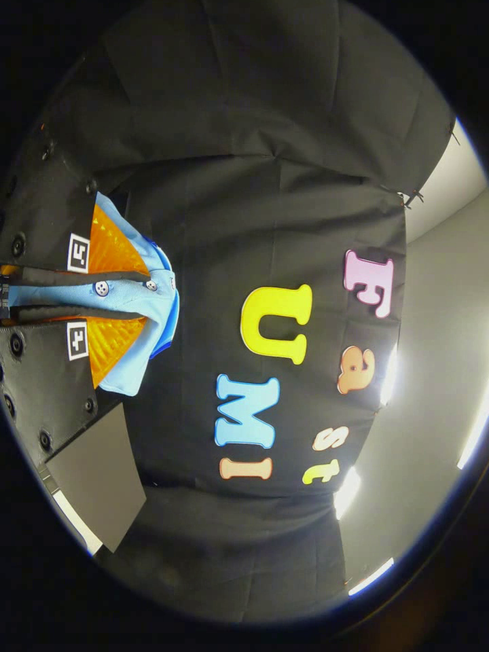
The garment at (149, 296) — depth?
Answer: 12.2 centimetres
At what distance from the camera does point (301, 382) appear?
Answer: 94.2 centimetres
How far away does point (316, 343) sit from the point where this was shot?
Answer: 91.0 centimetres
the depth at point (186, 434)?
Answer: 95.9 centimetres
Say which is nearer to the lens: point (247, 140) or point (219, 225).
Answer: Point (247, 140)
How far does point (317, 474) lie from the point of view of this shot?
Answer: 106.4 centimetres
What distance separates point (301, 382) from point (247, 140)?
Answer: 97.5 centimetres
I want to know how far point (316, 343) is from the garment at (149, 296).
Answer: 89.9 centimetres
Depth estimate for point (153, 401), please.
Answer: 93.6 centimetres
